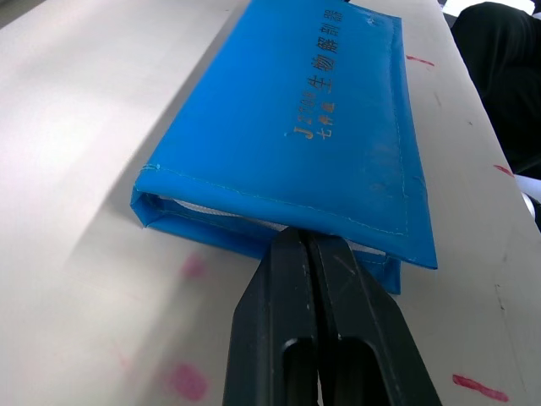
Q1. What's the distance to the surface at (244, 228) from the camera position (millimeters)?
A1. 103 millimeters

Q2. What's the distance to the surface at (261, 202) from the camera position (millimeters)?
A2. 88 millimeters

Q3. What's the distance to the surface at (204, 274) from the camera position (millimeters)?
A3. 96 millimeters

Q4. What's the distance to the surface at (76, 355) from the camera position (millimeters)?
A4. 78 millimeters

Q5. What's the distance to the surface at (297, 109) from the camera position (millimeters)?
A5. 117 millimeters

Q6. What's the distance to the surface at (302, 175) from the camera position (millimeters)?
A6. 97 millimeters

